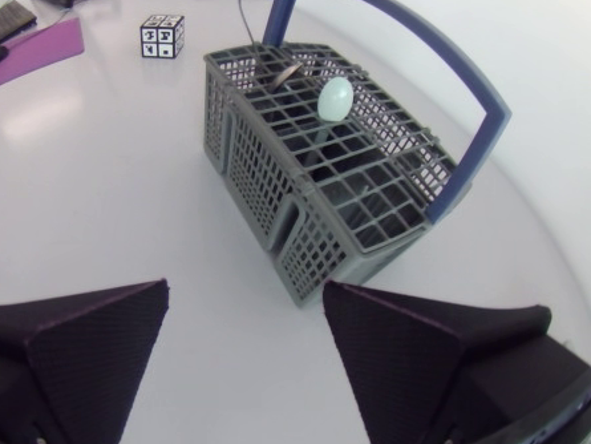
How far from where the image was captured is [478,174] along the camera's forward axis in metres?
0.456

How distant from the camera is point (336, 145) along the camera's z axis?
203 mm

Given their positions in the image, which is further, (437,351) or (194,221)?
(194,221)

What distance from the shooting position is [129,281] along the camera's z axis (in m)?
0.226

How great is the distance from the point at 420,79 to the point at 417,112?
12.4 centimetres

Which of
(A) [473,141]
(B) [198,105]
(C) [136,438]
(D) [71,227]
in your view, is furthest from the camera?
(B) [198,105]

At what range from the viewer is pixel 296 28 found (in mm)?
587

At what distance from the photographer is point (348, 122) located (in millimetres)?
215

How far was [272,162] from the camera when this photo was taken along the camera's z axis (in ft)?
0.660

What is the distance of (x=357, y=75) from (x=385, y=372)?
0.887ft

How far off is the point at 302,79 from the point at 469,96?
1.481 feet

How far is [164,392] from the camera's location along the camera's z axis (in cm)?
18.9

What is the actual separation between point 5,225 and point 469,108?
758mm

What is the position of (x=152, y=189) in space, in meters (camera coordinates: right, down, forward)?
(-0.144, -0.033, 0.280)

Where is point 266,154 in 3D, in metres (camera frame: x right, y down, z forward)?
(-0.020, -0.046, 0.205)

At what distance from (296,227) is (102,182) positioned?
0.700 ft

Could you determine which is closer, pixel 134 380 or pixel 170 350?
pixel 134 380

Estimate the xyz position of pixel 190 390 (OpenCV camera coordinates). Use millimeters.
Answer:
(-75, 131, 197)

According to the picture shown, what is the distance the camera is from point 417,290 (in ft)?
0.982

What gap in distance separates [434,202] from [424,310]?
0.132 metres

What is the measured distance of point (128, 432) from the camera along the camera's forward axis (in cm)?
16.2

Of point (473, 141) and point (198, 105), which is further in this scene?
point (198, 105)

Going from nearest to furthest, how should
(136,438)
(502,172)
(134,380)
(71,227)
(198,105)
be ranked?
(134,380), (136,438), (71,227), (198,105), (502,172)
